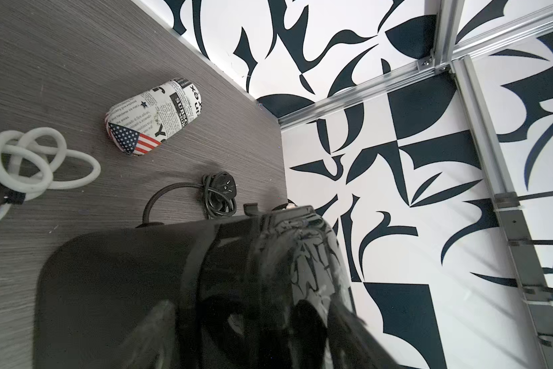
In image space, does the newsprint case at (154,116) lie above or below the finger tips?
Above.
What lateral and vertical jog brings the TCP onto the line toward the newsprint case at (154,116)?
114 millimeters to the left / 36 millimeters up.
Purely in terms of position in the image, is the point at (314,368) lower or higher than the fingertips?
Lower.
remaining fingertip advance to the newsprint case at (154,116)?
229 millimeters.
